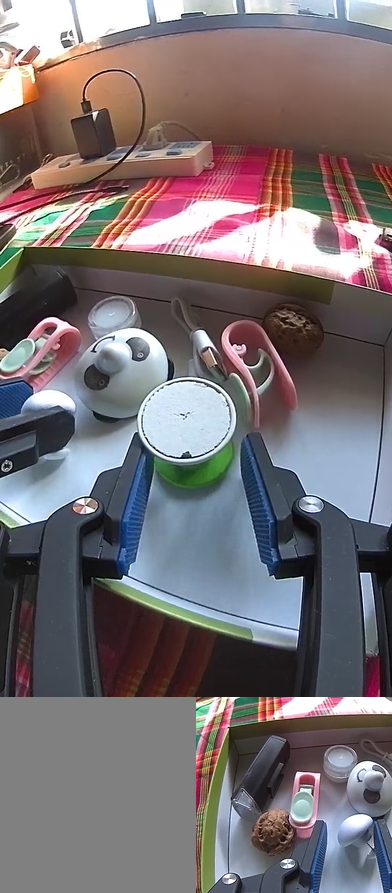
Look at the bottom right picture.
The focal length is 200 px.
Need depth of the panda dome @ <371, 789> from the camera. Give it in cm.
approx. 12.8 cm
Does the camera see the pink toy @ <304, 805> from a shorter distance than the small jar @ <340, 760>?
yes
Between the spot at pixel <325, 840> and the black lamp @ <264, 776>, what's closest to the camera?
the spot at pixel <325, 840>
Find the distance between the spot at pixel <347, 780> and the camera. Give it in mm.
approx. 151 mm
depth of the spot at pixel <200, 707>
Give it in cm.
approx. 25.4 cm
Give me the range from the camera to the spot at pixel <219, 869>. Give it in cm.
approx. 11.4 cm
